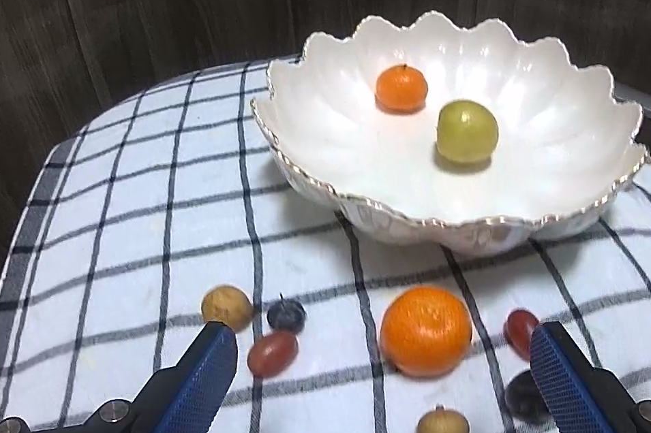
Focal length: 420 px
Picture-wise, does getting the white scalloped bowl at 567,151 to the mandarin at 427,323 require moving it down or up? Answer: down
Is the mandarin less than 3 inches wide? (yes/no) Answer: yes
With respect to the mandarin, is the white scalloped bowl at 567,151 on the right or the left as seen in the photo? Answer: right
If the white scalloped bowl at 567,151 were pushed to the mandarin, would it move closer to the viewer or farther from the viewer? Answer: closer
